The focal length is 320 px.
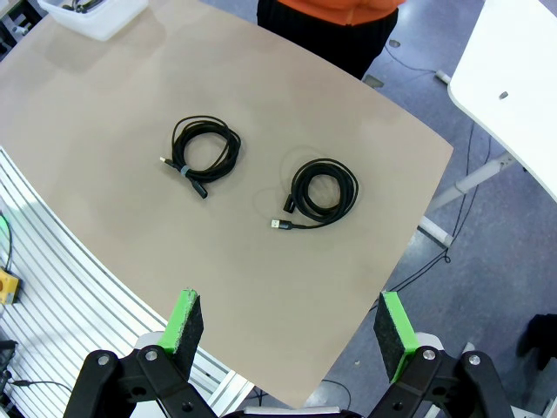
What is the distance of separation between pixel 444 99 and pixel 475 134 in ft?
0.945

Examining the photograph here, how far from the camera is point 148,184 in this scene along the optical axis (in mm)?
540

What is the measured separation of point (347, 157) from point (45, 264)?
0.741m

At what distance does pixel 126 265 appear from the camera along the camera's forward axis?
0.504m

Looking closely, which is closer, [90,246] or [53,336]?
[90,246]

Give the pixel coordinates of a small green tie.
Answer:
(184, 171)

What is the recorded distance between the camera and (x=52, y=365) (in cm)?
57.1

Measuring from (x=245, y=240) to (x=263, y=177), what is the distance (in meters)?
0.116

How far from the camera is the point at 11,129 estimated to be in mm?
556

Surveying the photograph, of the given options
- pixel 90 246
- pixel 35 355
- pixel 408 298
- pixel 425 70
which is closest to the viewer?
pixel 90 246

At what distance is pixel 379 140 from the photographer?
58.4 cm

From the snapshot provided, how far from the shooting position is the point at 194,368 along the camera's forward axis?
0.601 meters

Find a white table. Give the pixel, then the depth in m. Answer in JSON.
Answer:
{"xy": [522, 61], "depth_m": 0.715}

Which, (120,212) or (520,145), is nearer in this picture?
(120,212)

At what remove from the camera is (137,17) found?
644mm

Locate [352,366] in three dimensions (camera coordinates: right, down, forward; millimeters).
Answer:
(338, 692, 1325)

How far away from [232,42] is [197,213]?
1.301ft

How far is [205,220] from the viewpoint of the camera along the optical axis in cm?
53.0

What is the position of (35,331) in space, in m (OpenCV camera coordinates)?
(-0.612, 0.289, 0.586)
